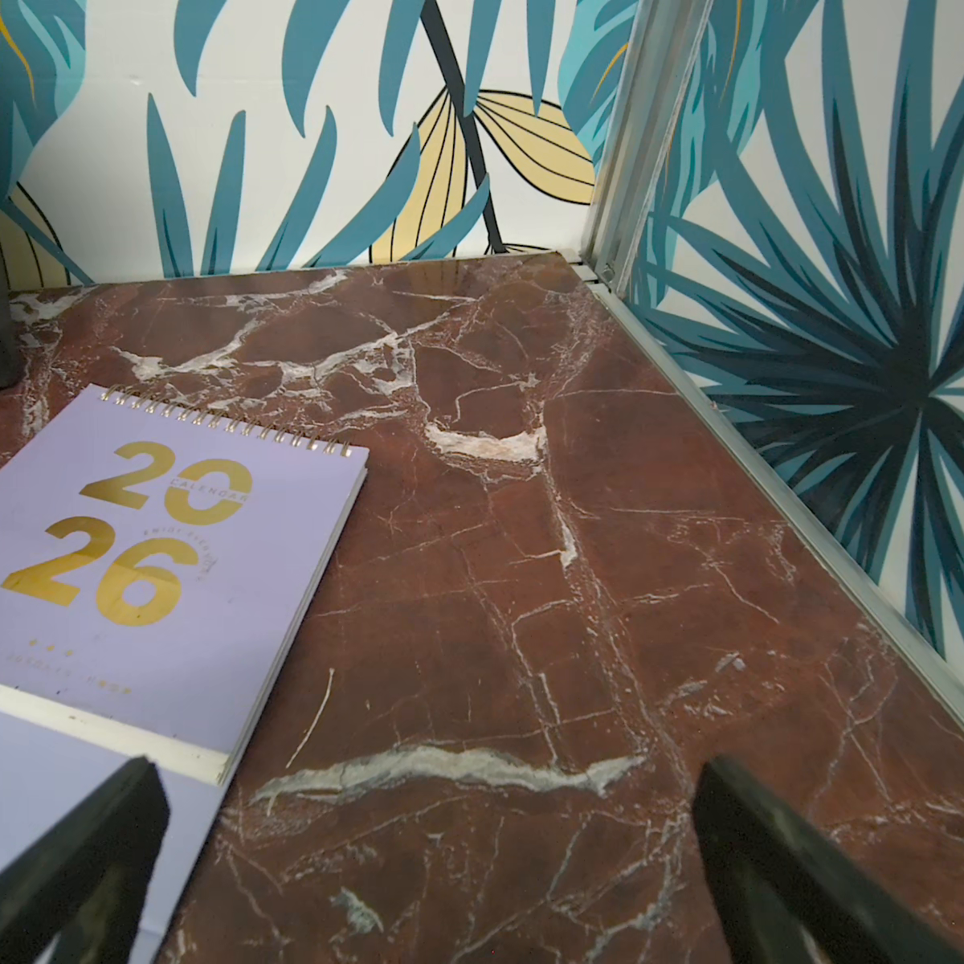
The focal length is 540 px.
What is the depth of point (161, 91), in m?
0.343
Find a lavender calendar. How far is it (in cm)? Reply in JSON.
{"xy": [100, 604], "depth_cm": 20.0}
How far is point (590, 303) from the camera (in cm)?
39.1
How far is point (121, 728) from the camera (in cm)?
17.3
